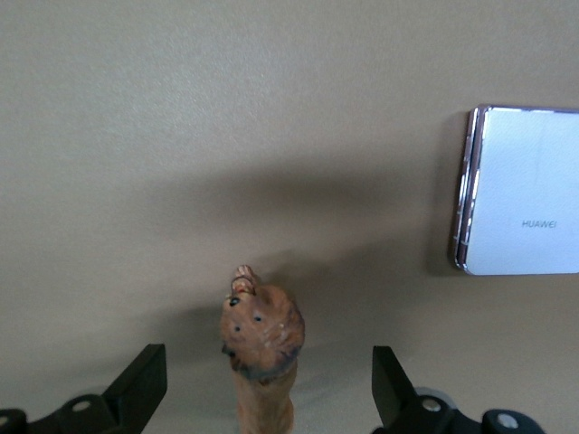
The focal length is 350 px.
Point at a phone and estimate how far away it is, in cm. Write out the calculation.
Position in the image: (517, 203)
Edges: (515, 107), (515, 274)
Apparent size = 274 - 107 = 167 px
Actual size ≈ 8.8 cm
Depth = focal length × actual size / apparent size = 350 × 8.8 / 167 = 18.4 cm
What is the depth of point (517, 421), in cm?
9.3
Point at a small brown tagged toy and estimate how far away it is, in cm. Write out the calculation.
Position in the image: (262, 321)
Edges: (223, 349), (299, 349)
Apparent size = 299 - 223 = 76 px
Actual size ≈ 3.1 cm
Depth = focal length × actual size / apparent size = 350 × 3.1 / 76 = 14.3 cm
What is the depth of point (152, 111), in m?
0.17
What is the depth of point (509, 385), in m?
0.22
